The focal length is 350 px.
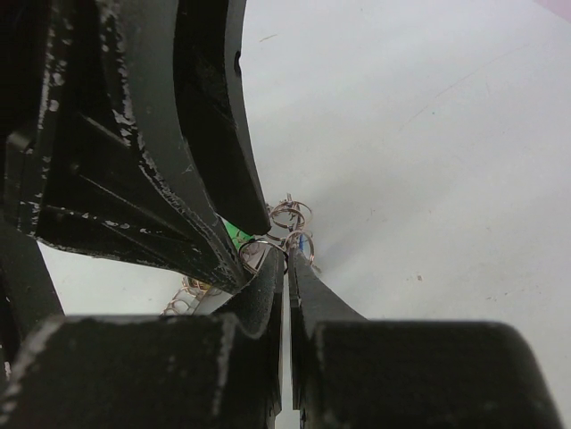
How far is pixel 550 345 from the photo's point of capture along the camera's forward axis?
10.56 inches

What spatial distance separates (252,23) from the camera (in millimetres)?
451

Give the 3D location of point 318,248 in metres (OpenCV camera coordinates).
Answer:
(0.024, 0.027, 0.300)

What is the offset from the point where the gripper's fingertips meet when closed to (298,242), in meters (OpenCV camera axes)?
(0.009, 0.005, 0.148)

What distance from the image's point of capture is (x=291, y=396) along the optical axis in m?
0.246

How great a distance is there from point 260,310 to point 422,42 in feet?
1.571

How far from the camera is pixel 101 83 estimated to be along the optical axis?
0.074 meters

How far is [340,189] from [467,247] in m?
0.124

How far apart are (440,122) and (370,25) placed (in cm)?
18.2

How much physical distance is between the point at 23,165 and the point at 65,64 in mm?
38

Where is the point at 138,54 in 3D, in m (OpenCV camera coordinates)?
(-0.032, -0.034, 0.073)

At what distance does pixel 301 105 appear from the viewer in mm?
383

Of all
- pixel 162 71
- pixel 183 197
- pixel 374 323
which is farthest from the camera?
pixel 183 197

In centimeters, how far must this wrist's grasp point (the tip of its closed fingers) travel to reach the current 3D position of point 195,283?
15.2

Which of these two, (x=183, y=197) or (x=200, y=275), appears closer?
(x=183, y=197)

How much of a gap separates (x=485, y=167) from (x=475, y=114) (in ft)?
0.246

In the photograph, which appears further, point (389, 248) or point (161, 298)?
point (389, 248)

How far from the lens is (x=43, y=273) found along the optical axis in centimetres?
28.1

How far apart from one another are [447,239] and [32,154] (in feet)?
1.006

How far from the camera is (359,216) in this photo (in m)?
0.318

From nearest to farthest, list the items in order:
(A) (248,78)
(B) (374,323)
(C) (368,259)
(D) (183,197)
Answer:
(B) (374,323)
(D) (183,197)
(C) (368,259)
(A) (248,78)

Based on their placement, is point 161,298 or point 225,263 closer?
point 225,263

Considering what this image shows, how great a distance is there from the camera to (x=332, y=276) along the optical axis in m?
0.288

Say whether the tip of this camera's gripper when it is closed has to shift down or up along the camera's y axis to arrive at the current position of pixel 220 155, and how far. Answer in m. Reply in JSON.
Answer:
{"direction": "up", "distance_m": 0.043}

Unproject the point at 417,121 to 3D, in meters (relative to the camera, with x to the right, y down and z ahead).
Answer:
(0.141, -0.103, 0.381)

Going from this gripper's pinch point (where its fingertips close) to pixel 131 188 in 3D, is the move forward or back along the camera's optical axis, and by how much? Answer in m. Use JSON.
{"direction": "back", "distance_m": 0.041}

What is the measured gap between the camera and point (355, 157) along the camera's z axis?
35.2 cm
